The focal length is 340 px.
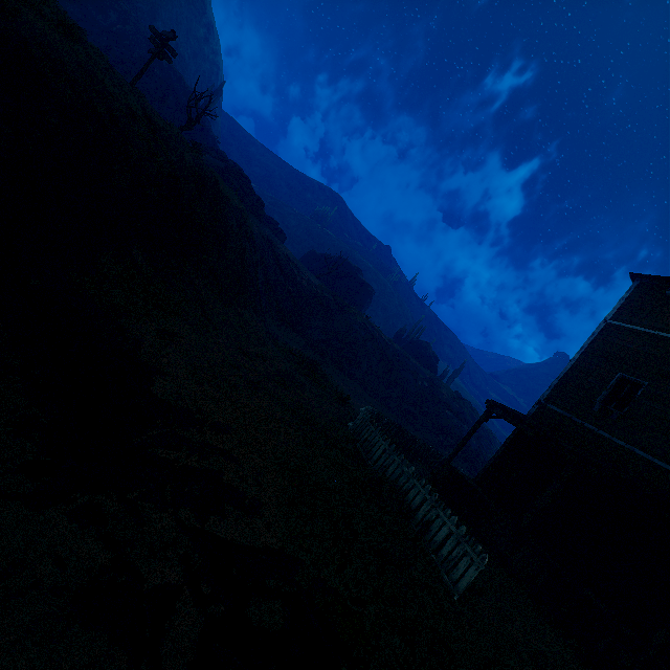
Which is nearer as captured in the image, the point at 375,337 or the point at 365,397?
the point at 365,397

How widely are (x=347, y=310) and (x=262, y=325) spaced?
50.5 feet

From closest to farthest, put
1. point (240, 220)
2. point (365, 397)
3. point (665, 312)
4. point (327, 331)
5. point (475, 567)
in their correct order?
point (475, 567)
point (665, 312)
point (240, 220)
point (365, 397)
point (327, 331)

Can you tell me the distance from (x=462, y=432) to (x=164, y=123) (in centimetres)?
2943

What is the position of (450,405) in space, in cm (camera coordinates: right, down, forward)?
(1100, 672, 3184)

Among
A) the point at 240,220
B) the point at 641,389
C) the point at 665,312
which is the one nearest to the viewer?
the point at 641,389

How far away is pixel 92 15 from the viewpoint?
2753 centimetres

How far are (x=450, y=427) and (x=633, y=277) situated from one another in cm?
1888

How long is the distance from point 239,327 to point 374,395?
54.3 feet

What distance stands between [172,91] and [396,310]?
47.4 m

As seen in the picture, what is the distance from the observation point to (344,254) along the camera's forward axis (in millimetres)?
64312

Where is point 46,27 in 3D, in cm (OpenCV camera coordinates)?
(-790, -841, 917)

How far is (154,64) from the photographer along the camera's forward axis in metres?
30.7

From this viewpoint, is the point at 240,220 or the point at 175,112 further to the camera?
the point at 175,112

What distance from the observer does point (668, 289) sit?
1193 cm

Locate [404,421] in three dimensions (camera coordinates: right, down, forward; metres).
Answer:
(5.61, 6.96, 26.98)

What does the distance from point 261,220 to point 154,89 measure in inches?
580

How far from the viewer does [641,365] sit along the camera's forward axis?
1130cm

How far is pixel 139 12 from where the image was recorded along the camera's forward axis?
36.3m

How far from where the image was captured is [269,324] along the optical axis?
1953 cm

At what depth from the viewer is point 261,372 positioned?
1050cm

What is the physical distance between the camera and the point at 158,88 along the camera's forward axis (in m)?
30.8

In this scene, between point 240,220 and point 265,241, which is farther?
point 265,241
